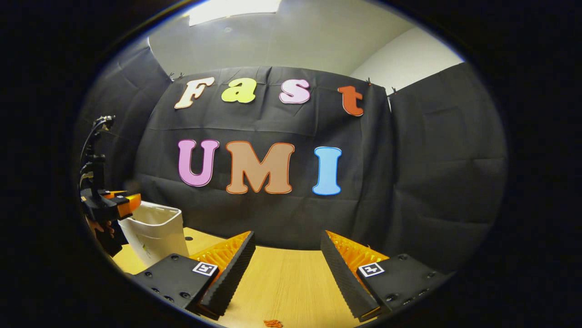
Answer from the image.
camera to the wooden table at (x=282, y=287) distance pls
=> 347 millimeters
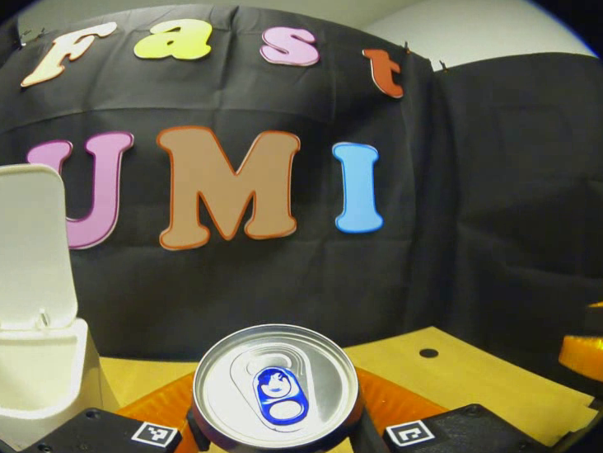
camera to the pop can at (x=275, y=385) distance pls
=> 85 millimeters
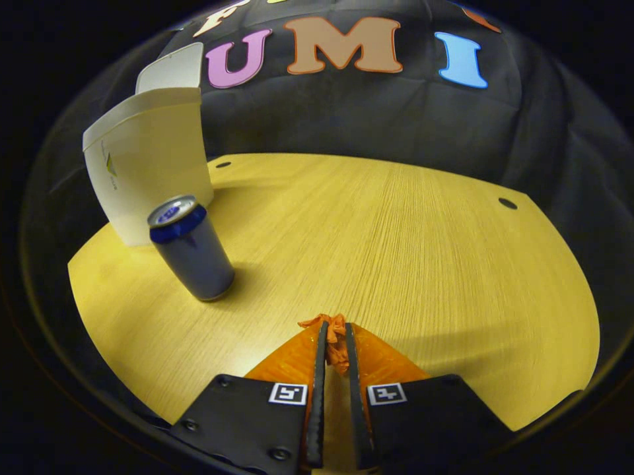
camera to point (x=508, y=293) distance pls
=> 162 millimeters
